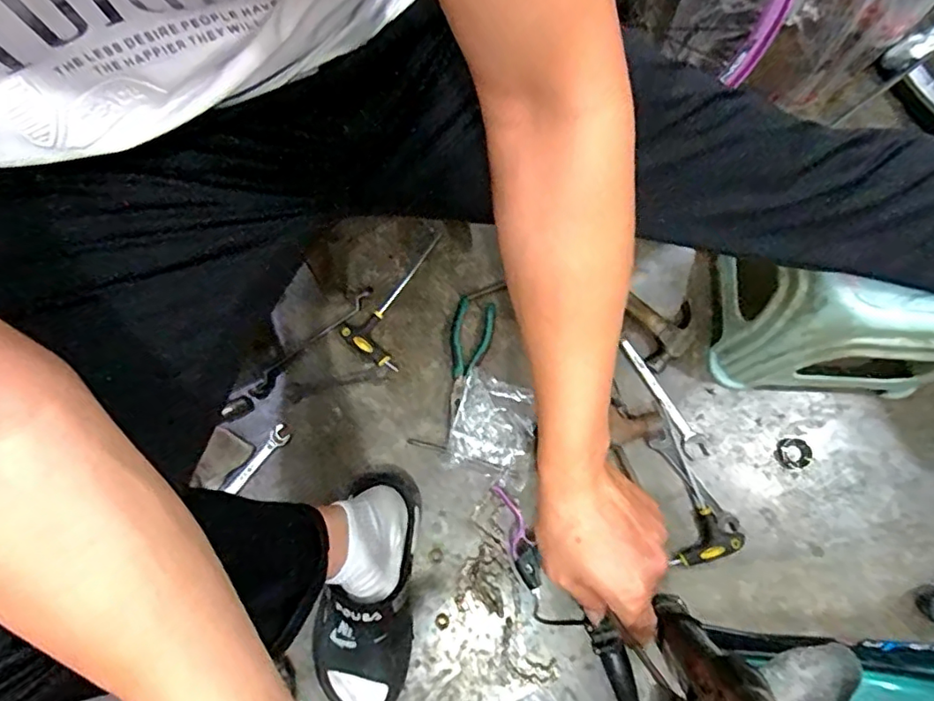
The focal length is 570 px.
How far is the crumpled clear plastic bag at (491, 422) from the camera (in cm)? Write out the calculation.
Edges: (475, 368), (520, 491)
Real span across the line of sight ≈ 17.4 cm
Span in the image = √((520 − 475)² + (491 − 368)²) = 131 px
Depth = focal length × real span / span in the image = 570 × 17.4 / 131 = 75.7 cm
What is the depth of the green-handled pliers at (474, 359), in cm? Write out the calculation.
Edges: (485, 305), (457, 413)
Real span across the line of sight ≈ 15.4 cm
Span in the image = √((485 − 457)² + (413 − 305)²) = 112 px
Depth = focal length × real span / span in the image = 570 × 15.4 / 112 = 78.4 cm
